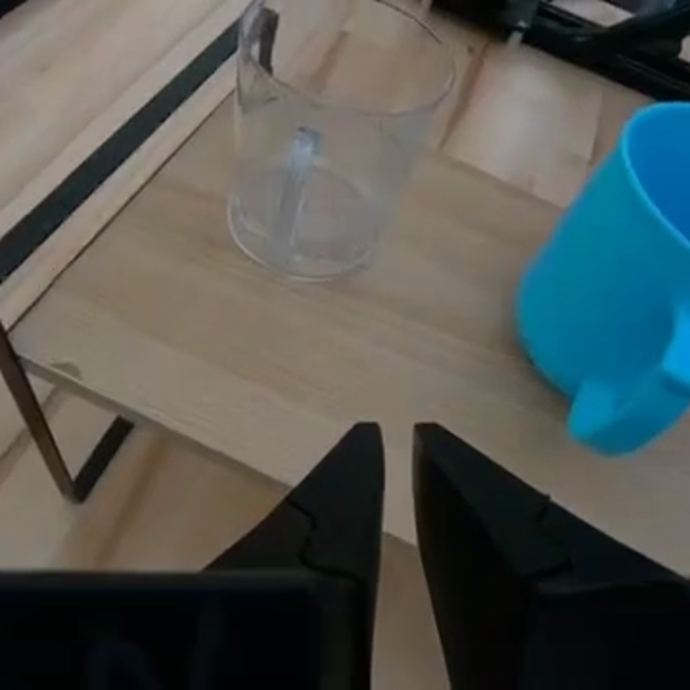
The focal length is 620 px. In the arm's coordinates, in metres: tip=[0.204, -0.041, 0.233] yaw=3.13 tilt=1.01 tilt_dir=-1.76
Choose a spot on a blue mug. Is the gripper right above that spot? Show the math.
Blue mug: at (687, 207)
Where the gripper would land: (229, 684)
Gap right in the image ≈ 0.139 m
Gap up in the image ≈ 0.142 m
Image right, in the arm's axes = (cos(yaw), sin(yaw)) = (cos(3.13), sin(3.13)) = (-1.000, 0.012)
Image up, in the arm's axes = (-sin(yaw), cos(yaw)) = (-0.012, -1.000)
Move = gap right · image right + gap up · image up = 0.139 · (-1.000, 0.012) + 0.142 · (-0.012, -1.000) = (-0.141, -0.140) m
Goal = tip + move = (0.204, -0.041) + (-0.141, -0.140) = (0.063, -0.181) m
Length of the move = √((-0.141)² + (-0.140)²) = 0.199 m
Lined up (within 0.02 m)? 0.199 ≥ 0.02, so no
